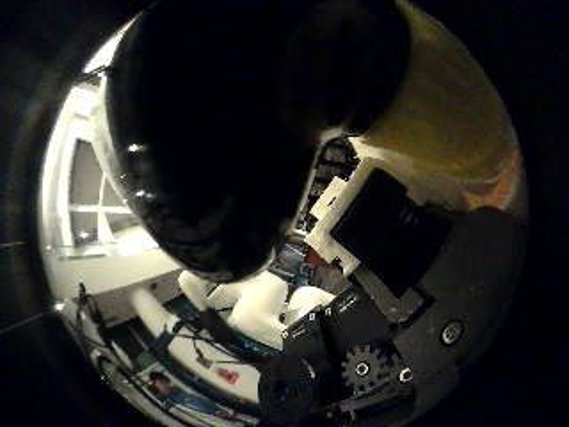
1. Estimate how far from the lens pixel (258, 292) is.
273 mm.
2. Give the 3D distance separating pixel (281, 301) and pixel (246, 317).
91 mm.
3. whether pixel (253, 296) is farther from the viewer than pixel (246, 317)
Yes.
